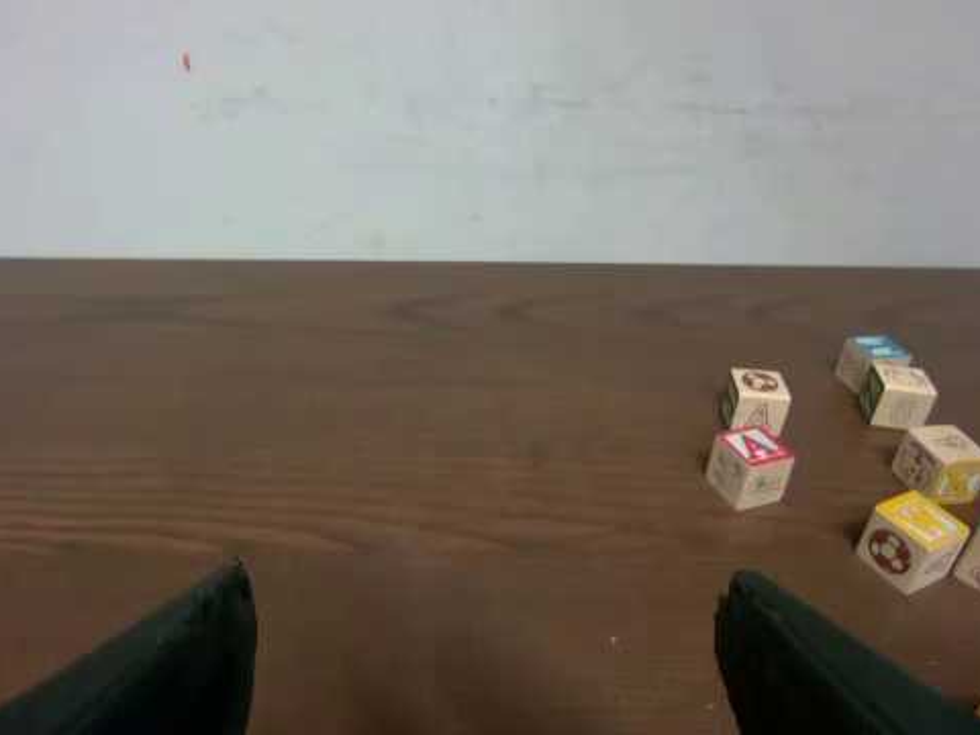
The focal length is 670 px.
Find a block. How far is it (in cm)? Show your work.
Location: (913, 540)
Edge pixels: (873, 515), (950, 569)
Size in pixels = sqrt((950 - 873)^2 + (569 - 515)^2) = 94 px
True size ≈ 4.1 cm
Distance from the camera = focal length * true size / size in pixels = 670 * 4.1 / 94 = 29.2 cm
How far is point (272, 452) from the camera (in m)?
0.374
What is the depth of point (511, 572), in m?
0.308
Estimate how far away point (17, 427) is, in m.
0.390
